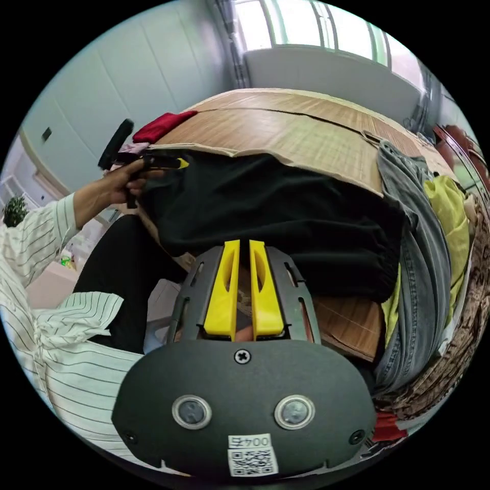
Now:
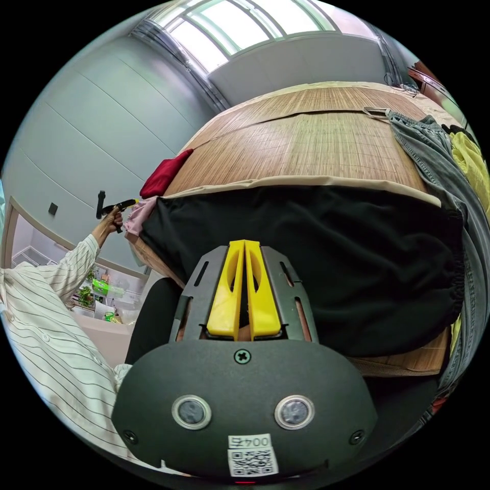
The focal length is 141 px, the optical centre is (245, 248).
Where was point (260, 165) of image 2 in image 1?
[249, 141]
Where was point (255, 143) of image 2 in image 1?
[254, 123]
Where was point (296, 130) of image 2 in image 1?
[293, 125]
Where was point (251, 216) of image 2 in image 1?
[225, 174]
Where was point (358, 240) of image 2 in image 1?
[303, 210]
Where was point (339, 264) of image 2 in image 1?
[281, 222]
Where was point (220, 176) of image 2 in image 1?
[212, 140]
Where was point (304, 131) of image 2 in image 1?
[299, 128]
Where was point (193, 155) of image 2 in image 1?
[196, 117]
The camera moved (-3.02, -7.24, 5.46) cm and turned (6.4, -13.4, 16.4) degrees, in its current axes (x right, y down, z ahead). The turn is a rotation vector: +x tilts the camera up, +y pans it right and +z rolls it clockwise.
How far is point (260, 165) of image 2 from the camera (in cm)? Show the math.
Same point in image 1: (249, 141)
Lens distortion: too large to triangulate
Estimated depth ≈ 39.1 cm
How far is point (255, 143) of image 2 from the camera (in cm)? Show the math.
Same point in image 1: (254, 123)
Lens distortion: too large to triangulate
Estimated depth ≈ 46.6 cm
